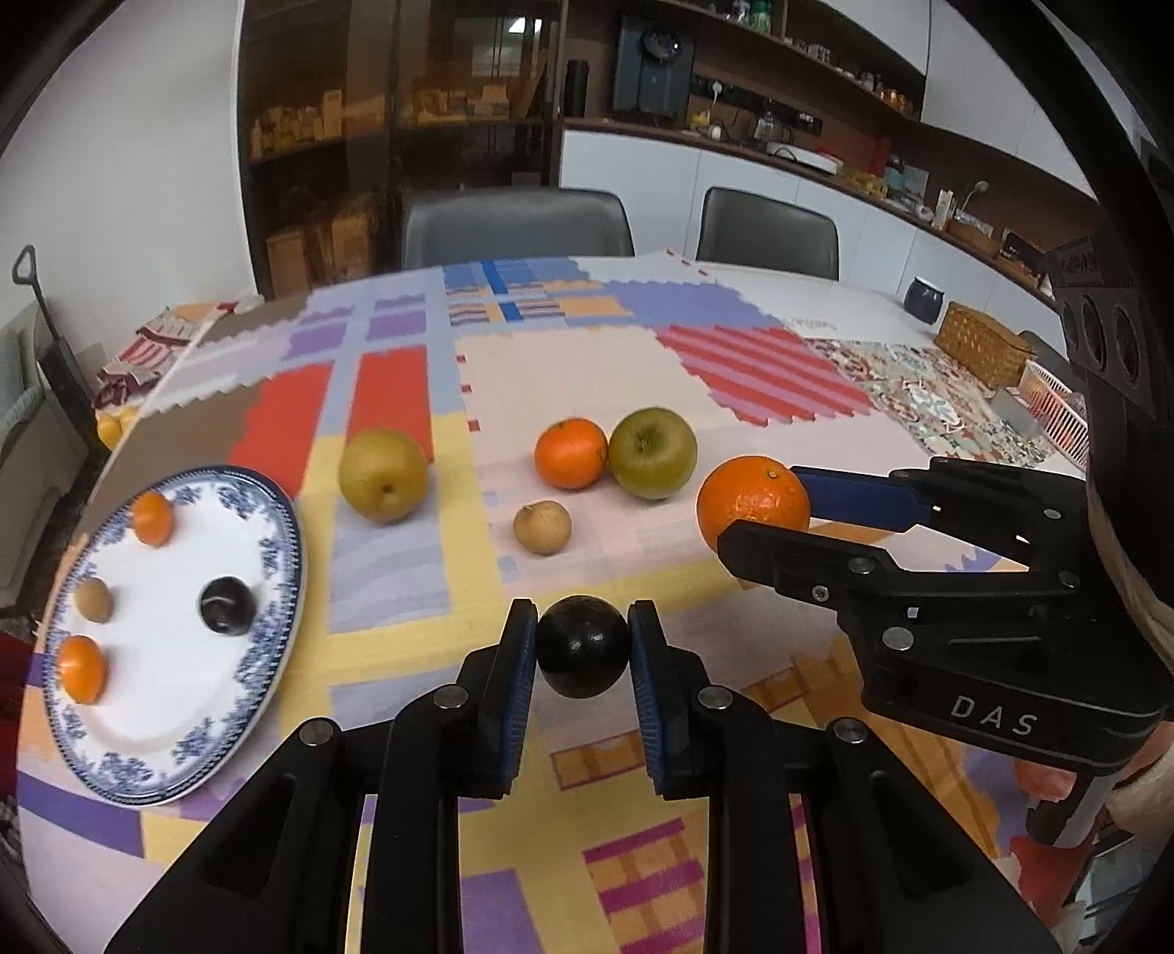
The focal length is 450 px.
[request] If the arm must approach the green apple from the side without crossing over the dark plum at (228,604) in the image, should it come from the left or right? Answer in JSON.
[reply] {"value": "right"}
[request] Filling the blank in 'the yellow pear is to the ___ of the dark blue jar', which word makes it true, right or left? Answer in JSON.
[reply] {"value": "left"}
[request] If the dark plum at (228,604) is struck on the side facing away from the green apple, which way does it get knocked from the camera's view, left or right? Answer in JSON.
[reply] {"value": "right"}
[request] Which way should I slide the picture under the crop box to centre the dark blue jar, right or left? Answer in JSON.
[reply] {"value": "left"}
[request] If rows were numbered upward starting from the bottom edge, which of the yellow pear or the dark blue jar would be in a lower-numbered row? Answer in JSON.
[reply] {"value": "the yellow pear"}
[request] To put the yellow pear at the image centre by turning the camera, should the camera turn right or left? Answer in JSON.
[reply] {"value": "left"}
